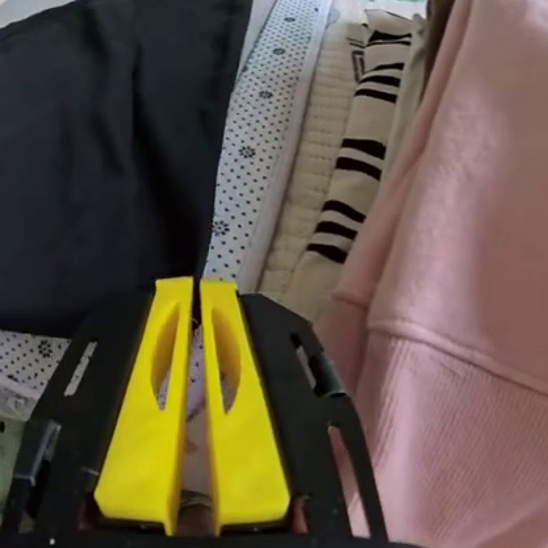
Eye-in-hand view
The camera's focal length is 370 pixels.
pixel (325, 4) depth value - 18 inches
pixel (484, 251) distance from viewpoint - 6 inches
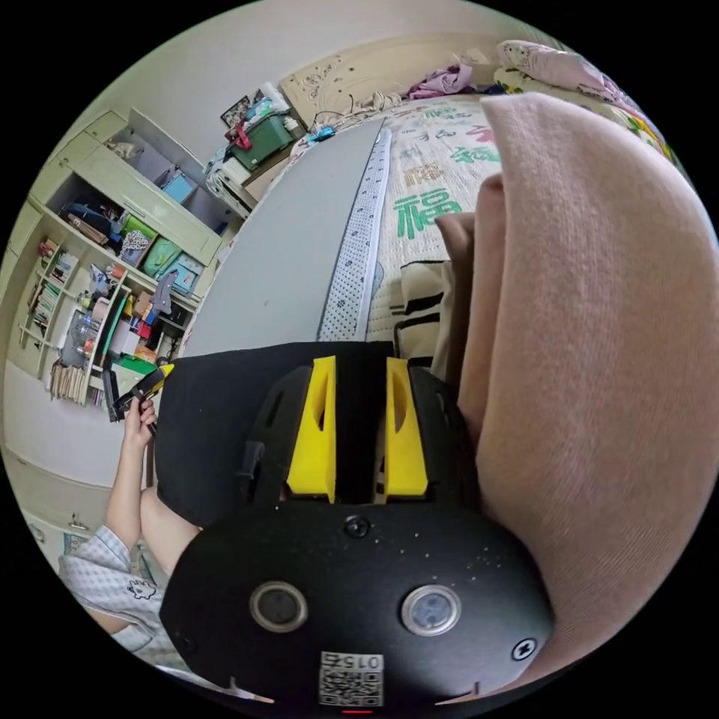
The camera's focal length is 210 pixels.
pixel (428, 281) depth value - 10 inches
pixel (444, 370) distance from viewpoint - 8 inches
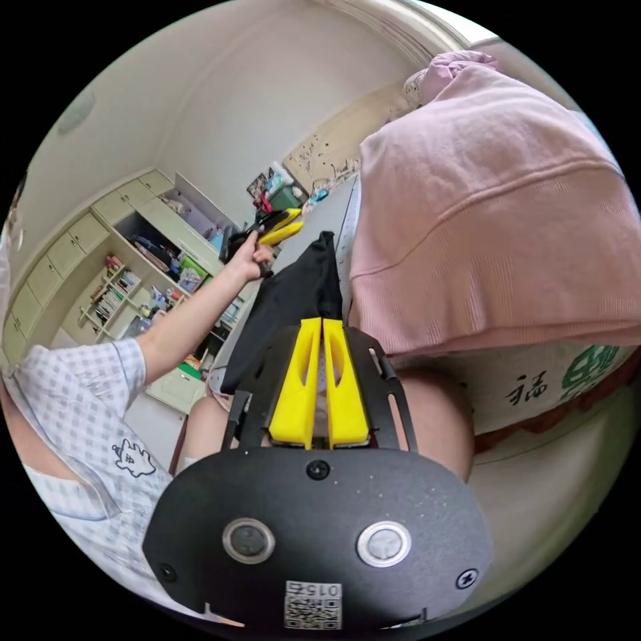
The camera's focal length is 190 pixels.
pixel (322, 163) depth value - 96 inches
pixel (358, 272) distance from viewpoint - 9 inches
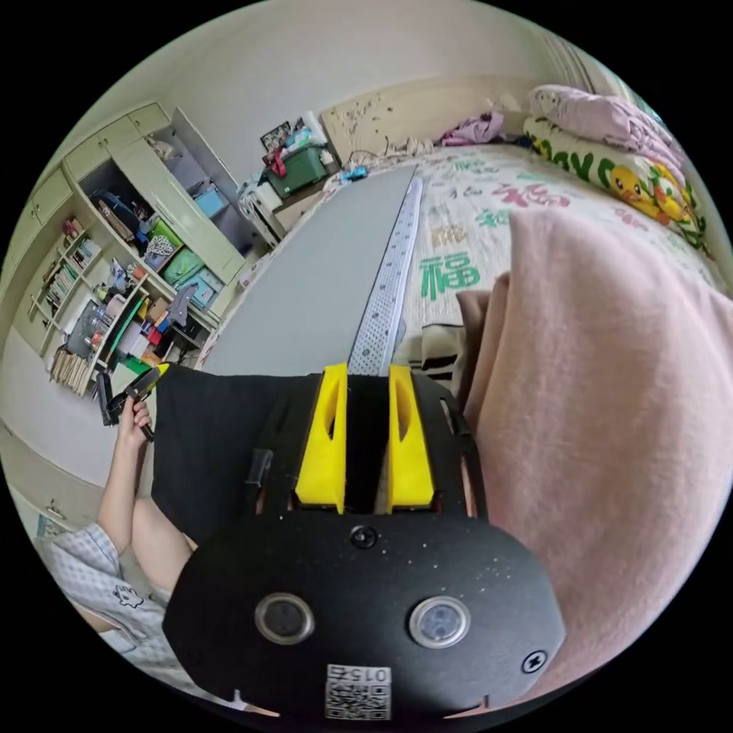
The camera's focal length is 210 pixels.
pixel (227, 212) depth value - 103 inches
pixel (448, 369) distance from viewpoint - 12 inches
